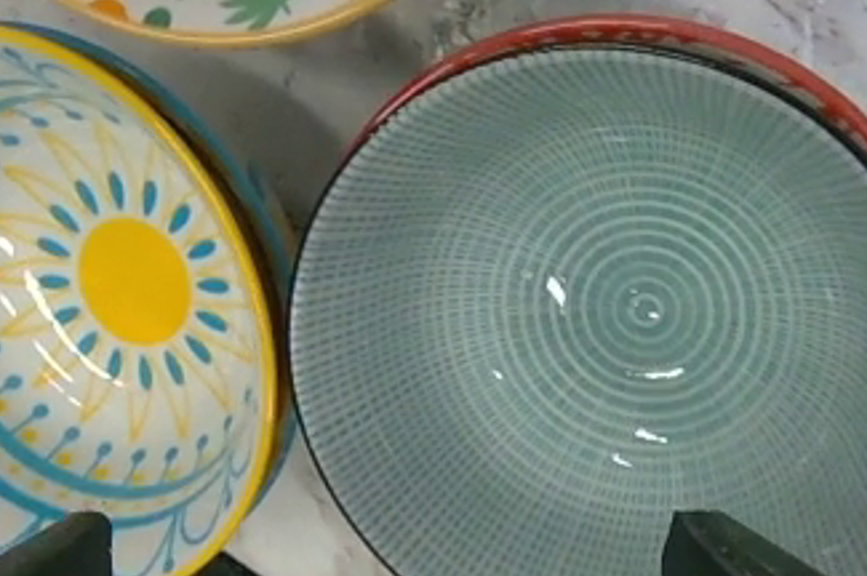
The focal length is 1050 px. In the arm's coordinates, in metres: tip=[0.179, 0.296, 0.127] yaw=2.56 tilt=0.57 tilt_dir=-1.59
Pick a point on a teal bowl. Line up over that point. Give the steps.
Teal bowl: at (606, 294)
Spot straight below the gripper: (527, 334)
Offset right in the picture ≈ 0.016 m
Offset up in the picture ≈ 0.010 m
Picture right, in the arm's axes = (cos(yaw), sin(yaw)) = (cos(2.56), sin(2.56)) = (-0.836, 0.549)
Picture up, in the arm's axes = (-sin(yaw), cos(yaw)) = (-0.549, -0.836)
Move = offset right × picture right + offset up × picture up = 0.016 × (-0.836, 0.549) + 0.010 × (-0.549, -0.836) = (-0.019, 0.000) m
New position = tip + move = (0.179, 0.296) + (-0.019, 0.000) = (0.160, 0.296) m
Distance to move = √((-0.019)² + 0.000²) = 0.019 m
Lined up before the move (within 0.02 m)? 0.019 < 0.02, so yes
